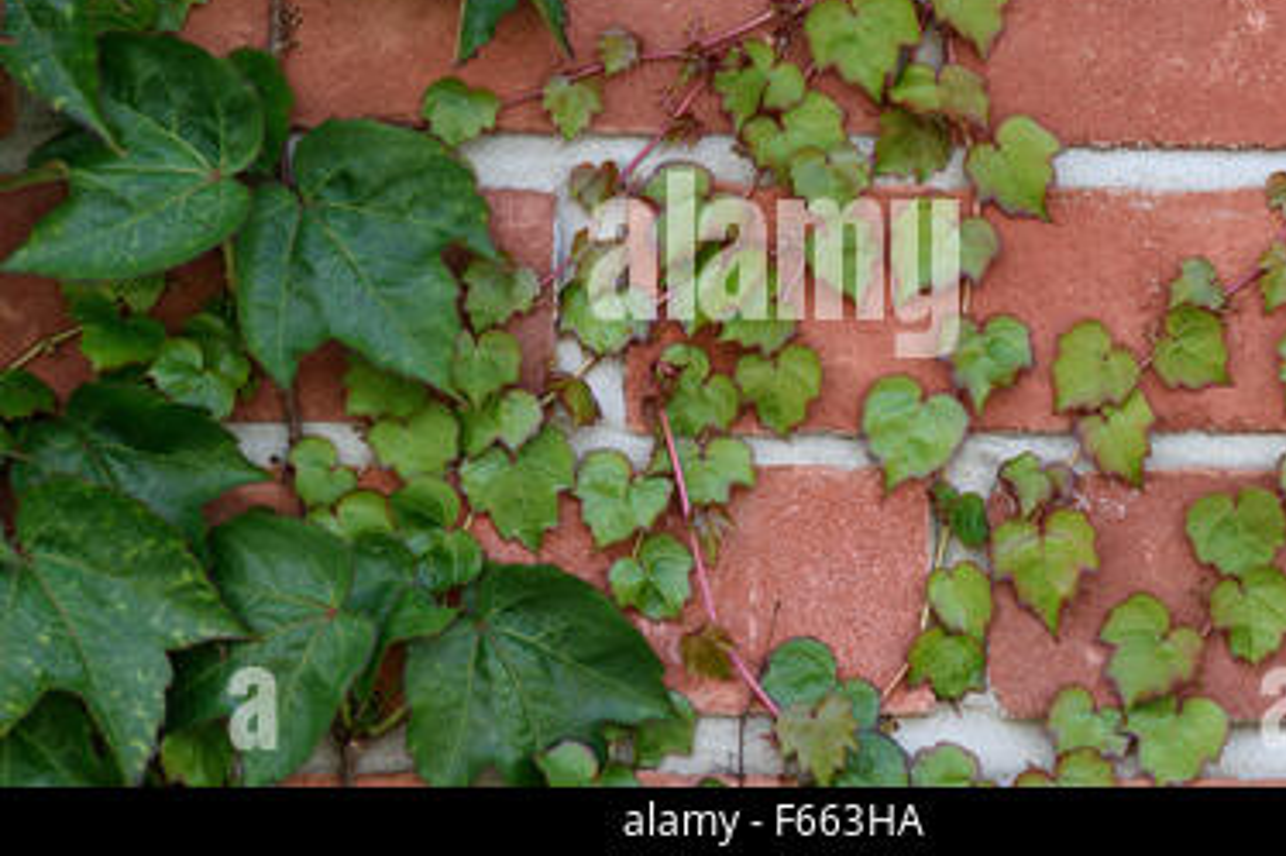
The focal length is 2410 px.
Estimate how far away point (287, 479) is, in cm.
60.4
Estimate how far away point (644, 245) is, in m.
0.60
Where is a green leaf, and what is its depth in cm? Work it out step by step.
Position in the image: (359, 252)
Opposite edges: (276, 379), (438, 142)
Span in the image = sqrt((438 - 276)**2 + (379 - 142)**2) = 287 px
Real span ~ 7.0 cm
Distance from the camera = focal length * real span / span in the image = 2410 * 7.0 / 287 = 58.8 cm
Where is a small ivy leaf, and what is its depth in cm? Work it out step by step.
Position in the image: (1047, 562)
Opposite edges: (1029, 606), (1064, 510)
Span in the image = sqrt((1064 - 1029)**2 + (606 - 510)**2) = 102 px
Real span ~ 2.5 cm
Distance from the camera = focal length * real span / span in the image = 2410 * 2.5 / 102 = 59.1 cm
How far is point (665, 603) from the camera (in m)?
0.60
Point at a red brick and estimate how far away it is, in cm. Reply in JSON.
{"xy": [1132, 300], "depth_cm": 60.6}
